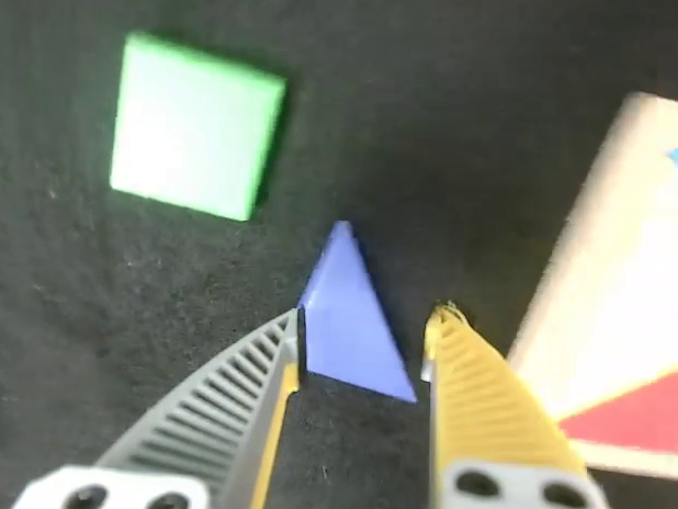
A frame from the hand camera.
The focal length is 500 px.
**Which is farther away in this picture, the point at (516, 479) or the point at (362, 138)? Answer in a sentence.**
From the camera's viewpoint, the farther of the point at (516, 479) and the point at (362, 138) is the point at (362, 138).

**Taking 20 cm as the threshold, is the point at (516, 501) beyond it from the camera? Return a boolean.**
false

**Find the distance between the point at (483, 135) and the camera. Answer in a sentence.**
The depth of the point at (483, 135) is 12.6 cm.

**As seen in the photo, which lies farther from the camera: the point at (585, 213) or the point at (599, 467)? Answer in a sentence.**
Of the point at (585, 213) and the point at (599, 467), the one with the larger depth is the point at (599, 467).

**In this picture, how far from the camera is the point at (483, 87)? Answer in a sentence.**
The range from the camera to the point at (483, 87) is 12.0 cm.

